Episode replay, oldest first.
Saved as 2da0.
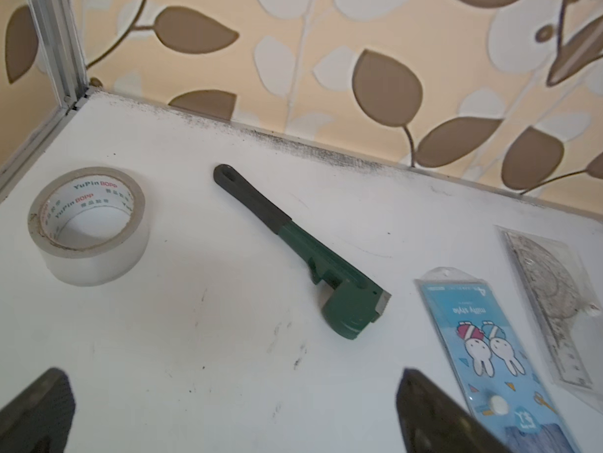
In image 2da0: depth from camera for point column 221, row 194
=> 373 mm
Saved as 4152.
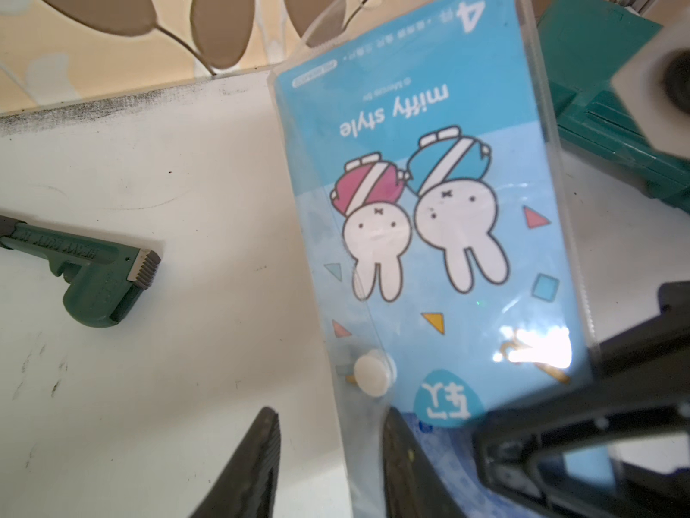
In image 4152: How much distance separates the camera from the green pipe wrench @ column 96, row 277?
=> 205 mm
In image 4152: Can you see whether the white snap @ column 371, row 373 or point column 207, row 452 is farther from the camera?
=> Point column 207, row 452
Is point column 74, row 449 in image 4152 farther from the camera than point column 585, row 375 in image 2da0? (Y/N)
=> N
